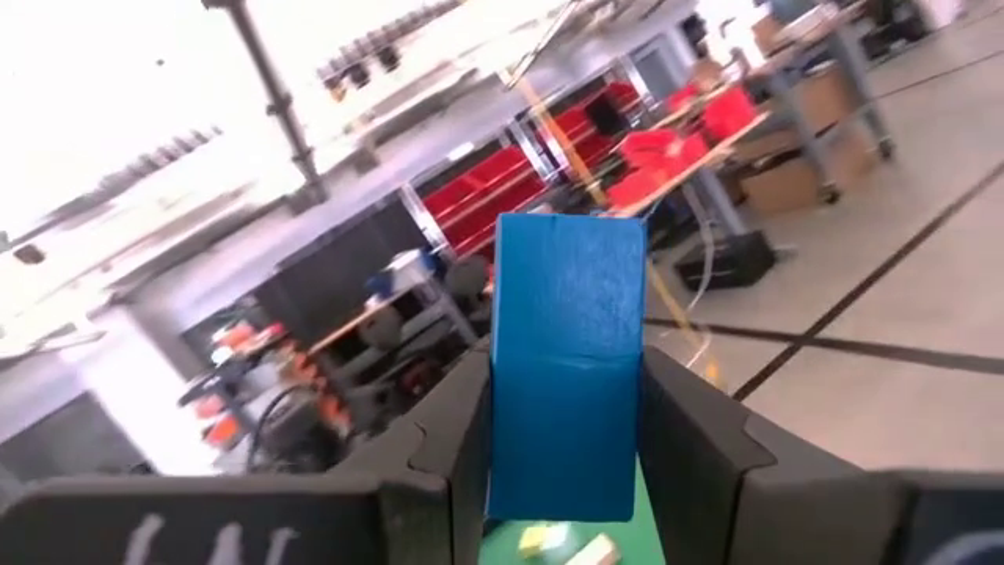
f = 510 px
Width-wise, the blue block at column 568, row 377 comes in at 2.8 cm.
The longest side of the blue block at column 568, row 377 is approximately 5.7 cm.
